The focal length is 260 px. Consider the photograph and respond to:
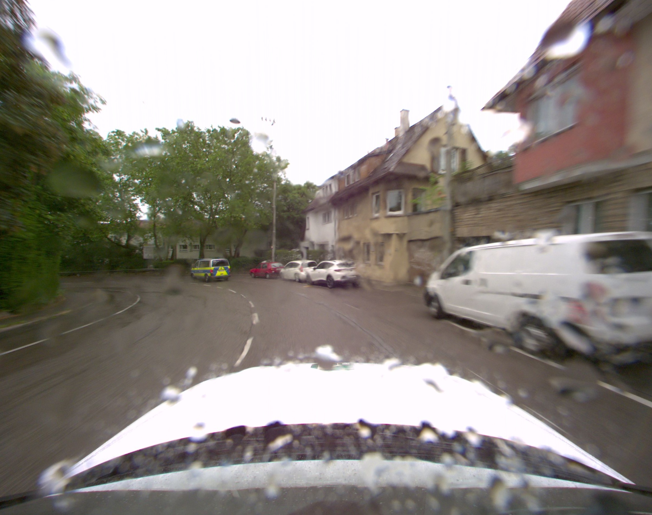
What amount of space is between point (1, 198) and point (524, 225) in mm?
16652

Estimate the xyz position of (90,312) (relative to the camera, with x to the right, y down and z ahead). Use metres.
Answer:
(-9.35, 2.17, 10.48)

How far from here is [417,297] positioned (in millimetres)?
9943

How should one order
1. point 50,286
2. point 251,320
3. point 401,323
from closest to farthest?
1. point 401,323
2. point 251,320
3. point 50,286

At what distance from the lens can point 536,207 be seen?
8000mm

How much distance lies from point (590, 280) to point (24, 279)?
15963 millimetres

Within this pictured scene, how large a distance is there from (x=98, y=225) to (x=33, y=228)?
6.86 m

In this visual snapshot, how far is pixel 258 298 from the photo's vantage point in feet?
38.6

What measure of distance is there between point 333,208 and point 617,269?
790 inches

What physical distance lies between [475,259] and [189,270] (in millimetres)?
33189

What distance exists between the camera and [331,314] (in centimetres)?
763

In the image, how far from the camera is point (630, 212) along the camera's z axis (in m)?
5.74

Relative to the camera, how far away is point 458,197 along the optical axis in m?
11.3

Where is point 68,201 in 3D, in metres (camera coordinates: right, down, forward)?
(-12.50, -2.67, 12.94)

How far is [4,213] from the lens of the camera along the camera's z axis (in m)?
7.80

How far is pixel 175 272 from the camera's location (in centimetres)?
3557

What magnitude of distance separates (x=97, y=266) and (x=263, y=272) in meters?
29.9

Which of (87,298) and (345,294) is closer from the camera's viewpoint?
(345,294)

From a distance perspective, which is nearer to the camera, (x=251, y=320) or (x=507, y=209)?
(x=251, y=320)

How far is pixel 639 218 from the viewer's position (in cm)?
583

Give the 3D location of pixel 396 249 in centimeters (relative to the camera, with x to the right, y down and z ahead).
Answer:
(397, -44, 1465)

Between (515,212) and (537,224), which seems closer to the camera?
(537,224)

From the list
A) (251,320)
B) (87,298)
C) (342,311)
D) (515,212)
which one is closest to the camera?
(251,320)
